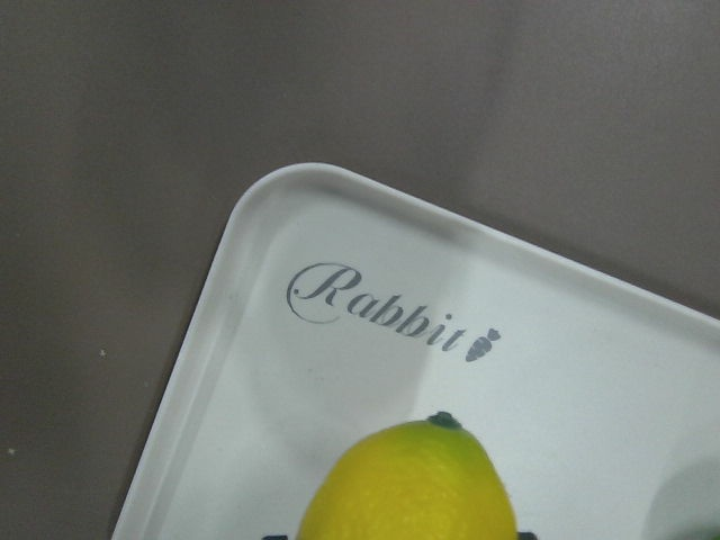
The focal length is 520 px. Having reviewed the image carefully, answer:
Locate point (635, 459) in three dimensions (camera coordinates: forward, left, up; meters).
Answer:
(0.218, -0.115, -0.078)

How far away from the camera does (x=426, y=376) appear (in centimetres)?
21.8

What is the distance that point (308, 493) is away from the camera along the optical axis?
226 millimetres

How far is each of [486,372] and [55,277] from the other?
0.607 feet

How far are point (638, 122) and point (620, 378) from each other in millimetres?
103

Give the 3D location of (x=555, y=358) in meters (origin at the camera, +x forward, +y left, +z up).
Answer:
(0.215, -0.080, -0.035)

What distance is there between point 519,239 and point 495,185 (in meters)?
0.024

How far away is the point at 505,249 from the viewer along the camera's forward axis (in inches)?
8.12

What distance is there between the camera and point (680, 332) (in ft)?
0.692

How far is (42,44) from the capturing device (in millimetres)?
209

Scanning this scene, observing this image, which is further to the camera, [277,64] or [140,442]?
[140,442]

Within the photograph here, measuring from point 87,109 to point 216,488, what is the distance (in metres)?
0.168

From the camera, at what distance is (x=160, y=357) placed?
0.730 ft

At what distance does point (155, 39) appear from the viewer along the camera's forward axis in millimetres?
207

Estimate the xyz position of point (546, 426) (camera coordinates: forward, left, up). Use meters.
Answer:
(0.218, -0.077, -0.064)

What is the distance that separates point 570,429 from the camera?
0.716 ft

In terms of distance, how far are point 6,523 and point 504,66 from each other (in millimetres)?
292

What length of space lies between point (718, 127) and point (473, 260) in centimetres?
10.8

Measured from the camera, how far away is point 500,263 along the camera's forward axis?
0.693 feet
